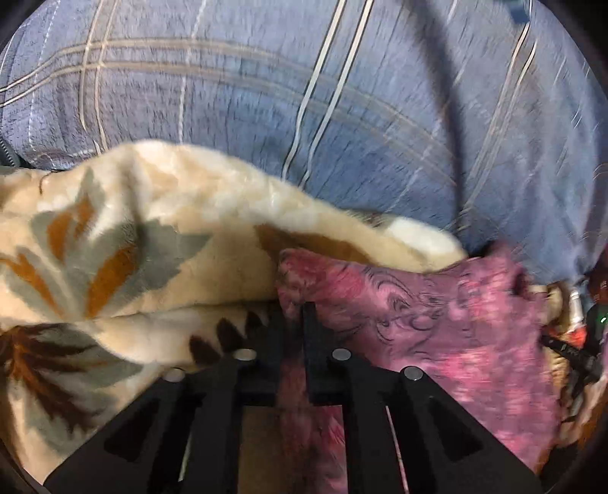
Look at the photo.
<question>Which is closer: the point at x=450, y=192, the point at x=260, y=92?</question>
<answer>The point at x=260, y=92</answer>
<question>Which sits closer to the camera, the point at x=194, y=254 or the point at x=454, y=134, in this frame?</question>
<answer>The point at x=194, y=254</answer>
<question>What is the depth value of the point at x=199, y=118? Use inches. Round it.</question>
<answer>5 inches</answer>
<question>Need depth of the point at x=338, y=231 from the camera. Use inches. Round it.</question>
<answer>6 inches</answer>
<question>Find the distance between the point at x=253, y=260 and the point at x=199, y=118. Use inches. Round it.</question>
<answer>4 inches</answer>
